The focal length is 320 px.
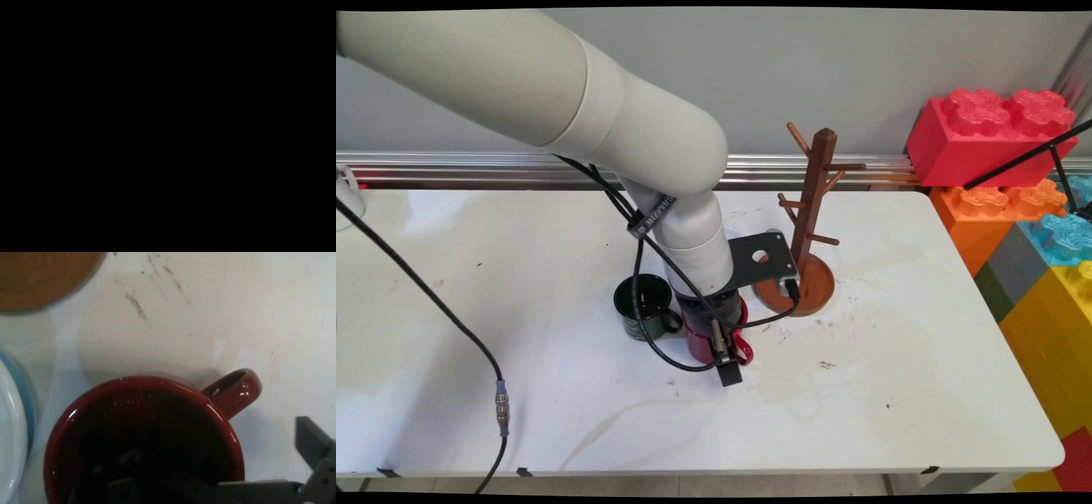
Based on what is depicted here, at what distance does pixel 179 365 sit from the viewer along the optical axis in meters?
0.233

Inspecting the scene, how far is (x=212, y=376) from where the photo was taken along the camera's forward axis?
23.3 cm

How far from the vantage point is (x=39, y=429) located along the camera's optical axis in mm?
240

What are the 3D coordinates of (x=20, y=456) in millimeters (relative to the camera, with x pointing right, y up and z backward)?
(-90, -47, -194)

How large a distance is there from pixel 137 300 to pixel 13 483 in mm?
143

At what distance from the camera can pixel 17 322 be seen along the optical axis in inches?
9.17

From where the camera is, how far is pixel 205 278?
22.6 centimetres

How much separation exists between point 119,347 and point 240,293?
94 millimetres

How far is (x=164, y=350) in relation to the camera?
232 millimetres

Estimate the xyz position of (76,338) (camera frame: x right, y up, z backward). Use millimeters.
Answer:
(-67, 29, -233)

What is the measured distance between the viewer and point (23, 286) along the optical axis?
0.731 feet

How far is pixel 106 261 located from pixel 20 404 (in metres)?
0.114

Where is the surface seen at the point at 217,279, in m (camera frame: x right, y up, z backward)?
(0.035, 0.070, -0.226)

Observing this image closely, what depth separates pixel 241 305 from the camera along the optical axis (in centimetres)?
22.8

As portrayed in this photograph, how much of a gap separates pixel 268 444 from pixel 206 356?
80 mm

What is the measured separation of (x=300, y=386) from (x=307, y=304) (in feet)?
0.192

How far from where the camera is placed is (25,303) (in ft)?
0.732

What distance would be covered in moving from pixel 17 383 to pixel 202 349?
137 millimetres
